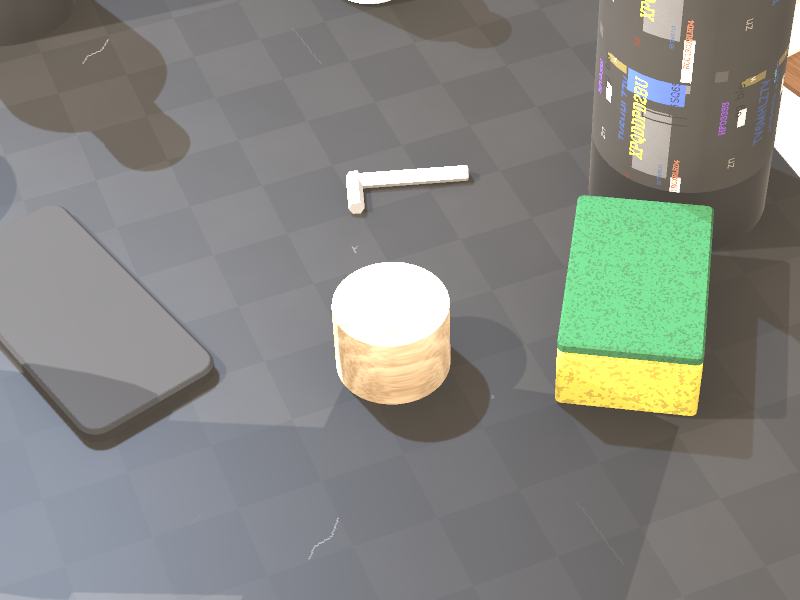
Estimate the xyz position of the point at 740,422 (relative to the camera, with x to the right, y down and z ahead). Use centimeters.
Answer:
(15.1, 5.4, 81.5)

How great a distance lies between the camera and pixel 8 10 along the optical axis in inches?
39.58

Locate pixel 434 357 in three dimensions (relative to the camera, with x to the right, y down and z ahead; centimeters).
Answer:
(1.5, 2.6, 81.8)

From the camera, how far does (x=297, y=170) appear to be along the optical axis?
0.942 m

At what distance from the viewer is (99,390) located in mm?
829

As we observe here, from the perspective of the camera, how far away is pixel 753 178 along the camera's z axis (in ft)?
2.860

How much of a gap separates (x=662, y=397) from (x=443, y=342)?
10.0cm

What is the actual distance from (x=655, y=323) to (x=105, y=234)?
0.930 ft

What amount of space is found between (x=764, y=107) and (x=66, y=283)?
0.338 metres

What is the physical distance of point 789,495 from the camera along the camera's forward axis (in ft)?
2.579

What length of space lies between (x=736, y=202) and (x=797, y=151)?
4.932 feet

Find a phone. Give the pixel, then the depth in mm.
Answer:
(90, 328), 856 mm

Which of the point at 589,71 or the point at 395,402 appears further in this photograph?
the point at 589,71

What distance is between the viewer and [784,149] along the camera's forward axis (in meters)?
2.335

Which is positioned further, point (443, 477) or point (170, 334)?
point (170, 334)

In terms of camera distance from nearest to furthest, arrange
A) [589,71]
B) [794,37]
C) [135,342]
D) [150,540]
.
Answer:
[150,540] → [135,342] → [589,71] → [794,37]

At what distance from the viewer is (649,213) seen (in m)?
0.853

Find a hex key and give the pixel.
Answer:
(398,179)

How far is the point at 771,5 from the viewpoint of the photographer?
31.32 inches
